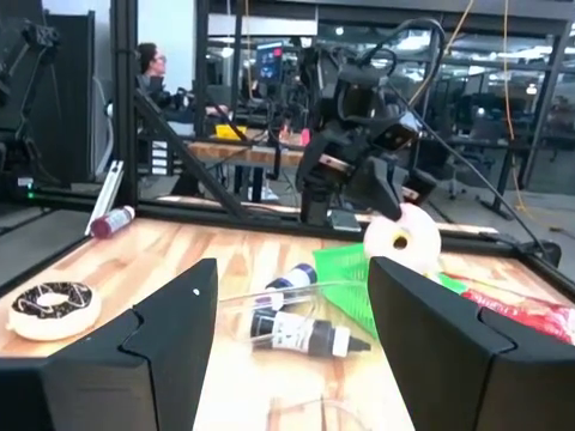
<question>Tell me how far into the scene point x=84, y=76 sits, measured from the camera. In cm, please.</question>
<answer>about 341.4 centimetres</answer>
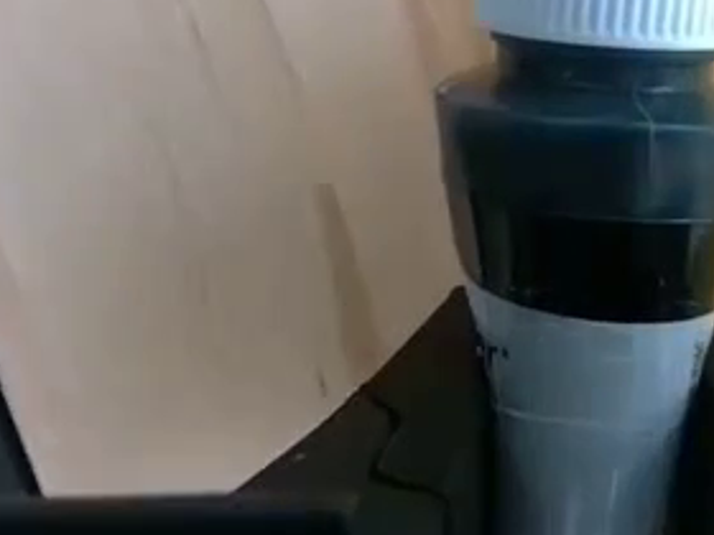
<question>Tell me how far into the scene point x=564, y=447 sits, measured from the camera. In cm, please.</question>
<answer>about 8.0 centimetres</answer>
